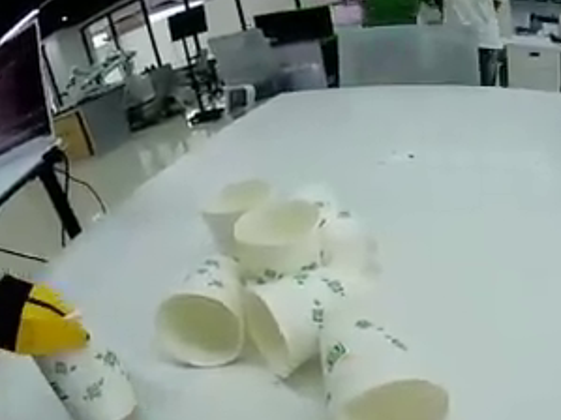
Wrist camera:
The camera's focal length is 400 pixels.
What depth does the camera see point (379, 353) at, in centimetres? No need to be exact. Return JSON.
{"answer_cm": 21}
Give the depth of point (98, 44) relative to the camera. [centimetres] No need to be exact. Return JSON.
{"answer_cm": 501}
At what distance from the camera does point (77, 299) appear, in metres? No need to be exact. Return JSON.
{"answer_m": 0.44}
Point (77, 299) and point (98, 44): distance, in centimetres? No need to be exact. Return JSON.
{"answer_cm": 578}
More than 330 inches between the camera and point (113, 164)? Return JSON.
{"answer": false}
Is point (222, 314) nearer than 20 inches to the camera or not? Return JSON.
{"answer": true}
